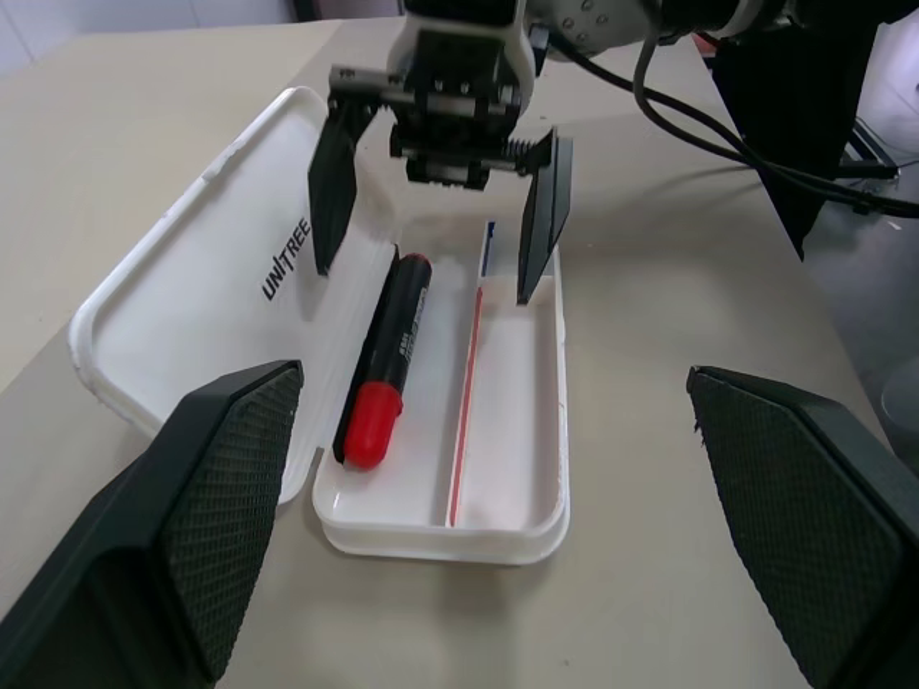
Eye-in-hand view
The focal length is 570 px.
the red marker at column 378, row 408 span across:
1.6 cm
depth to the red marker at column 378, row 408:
22.5 cm
